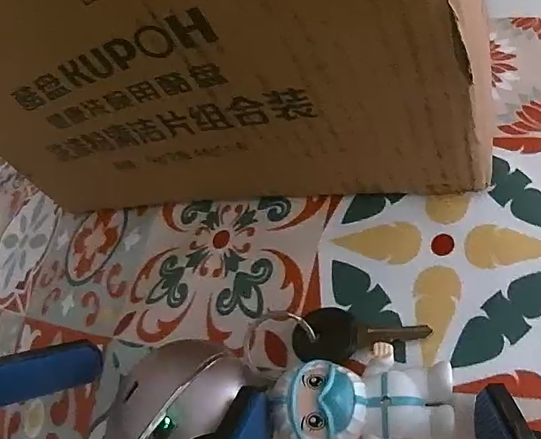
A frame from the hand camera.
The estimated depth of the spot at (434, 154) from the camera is 5.1 inches.
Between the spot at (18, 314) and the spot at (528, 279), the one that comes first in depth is the spot at (528, 279).
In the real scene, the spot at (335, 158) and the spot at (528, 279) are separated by 2.9 inches, point to point.
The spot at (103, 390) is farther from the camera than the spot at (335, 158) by 1.1 inches.
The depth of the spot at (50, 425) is 7.2 inches.
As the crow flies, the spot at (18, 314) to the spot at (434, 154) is 9.8 inches.
